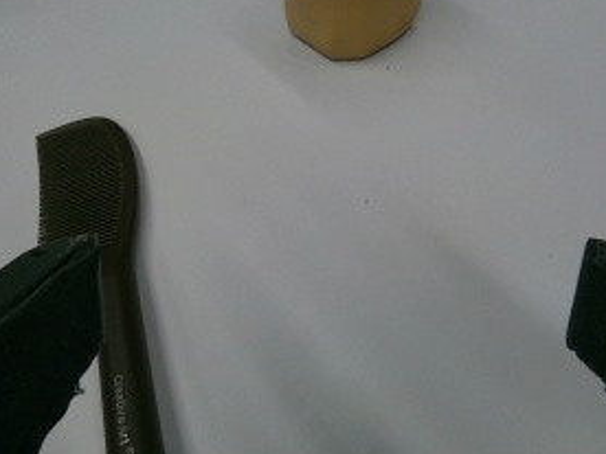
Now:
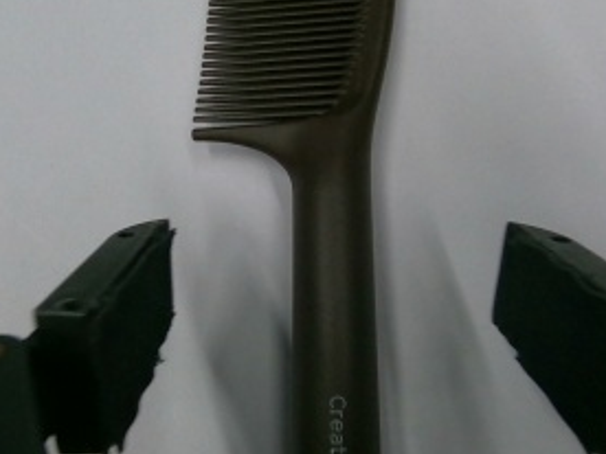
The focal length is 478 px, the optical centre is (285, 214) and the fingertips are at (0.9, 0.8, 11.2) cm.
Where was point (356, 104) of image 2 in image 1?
[121, 232]
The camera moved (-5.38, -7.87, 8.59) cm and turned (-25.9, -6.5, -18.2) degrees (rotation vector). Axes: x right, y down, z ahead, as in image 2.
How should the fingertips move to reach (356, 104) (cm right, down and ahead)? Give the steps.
Same point in image 1: (121, 232)
Lens distortion: small
Corrected for the turn = (121, 232) rotated by (25.9, 6.5, 18.2) degrees = (204, -40)
Parallax in x = 204 - 356 = -152 px
Pixels from centre = 204 - 285 = -81 px
Depth = (focal length × move right - pixels from centre × move ahead) / parallax = (478 × (-5.38) - (-81) × 8.59) / (-152) = (-2571.64 - (-695.79)) / (-152) = -1875.85 / (-152) = 12.3 cm
Right of the camera = (x - centre x) × depth / focal length = (356 - 285) × 12.3 / 478 = 1.8 cm
Down from the camera = (y - centre y) × depth / focal length = (104 - 214) × 12.3 / 478 = -2.8 cm
Offset = (right, down, depth) - fingertips = (1.8, -2.8, 12.3) - (0.9, 0.8, 11.2) = (0.9, -3.6, 1.1) cm
Would closing now pinch that exact spot? no
